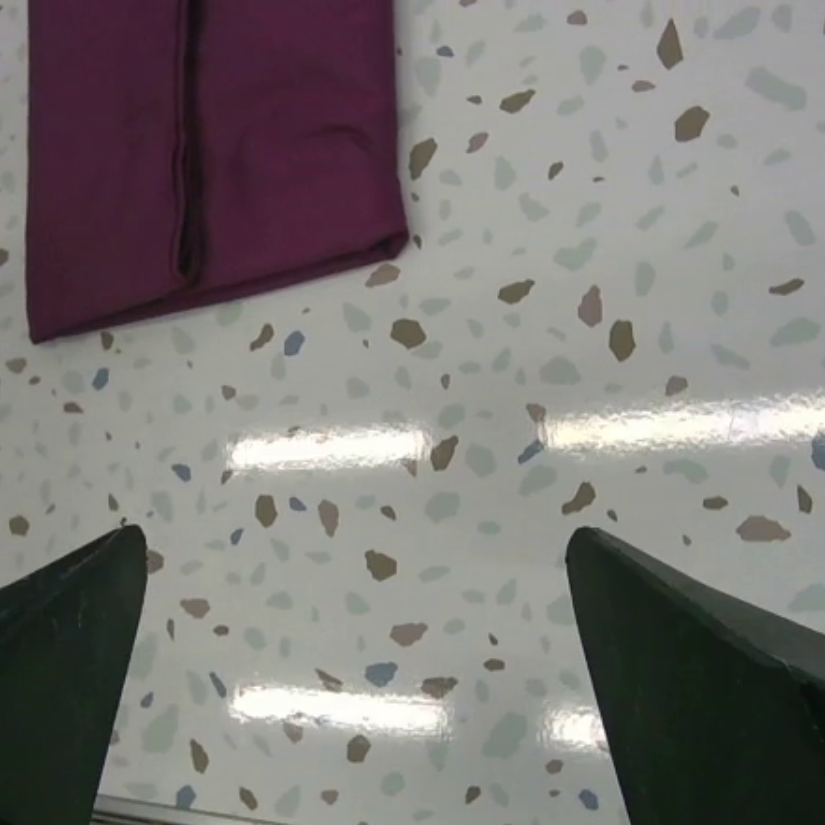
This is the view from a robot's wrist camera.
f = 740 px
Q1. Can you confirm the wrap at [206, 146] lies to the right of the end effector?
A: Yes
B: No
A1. B: No

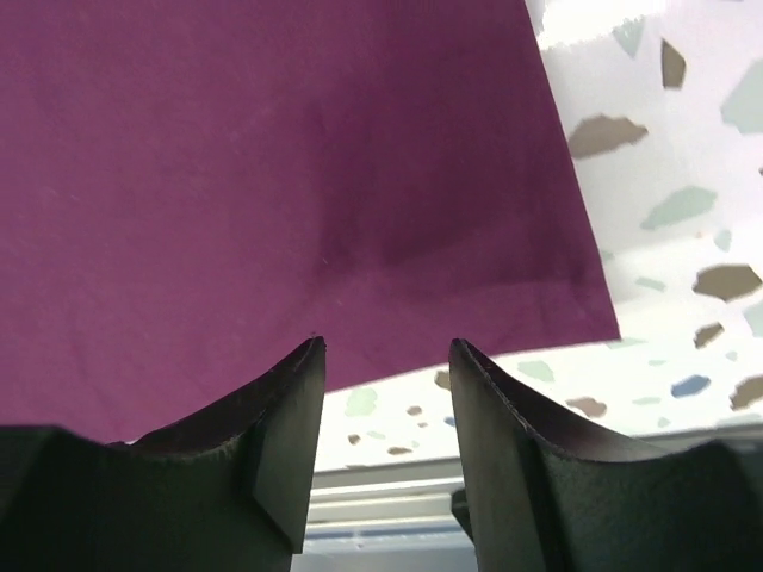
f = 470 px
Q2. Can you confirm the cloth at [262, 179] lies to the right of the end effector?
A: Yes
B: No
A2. B: No

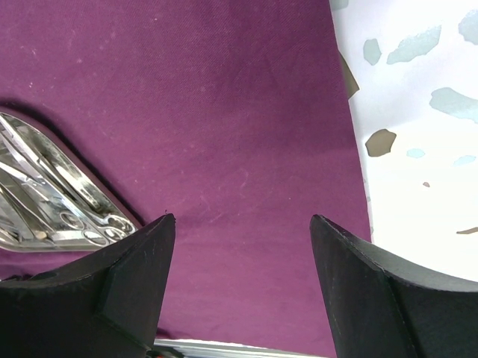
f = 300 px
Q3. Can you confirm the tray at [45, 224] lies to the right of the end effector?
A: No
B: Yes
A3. A: No

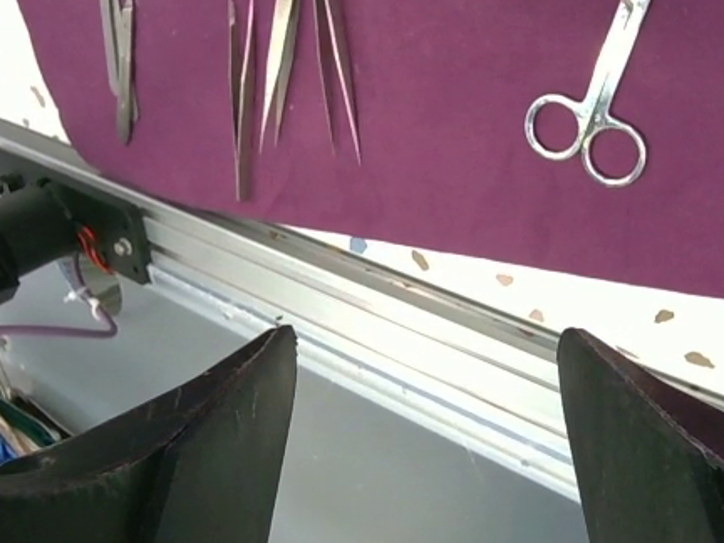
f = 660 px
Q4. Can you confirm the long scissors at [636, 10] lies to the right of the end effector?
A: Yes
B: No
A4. A: Yes

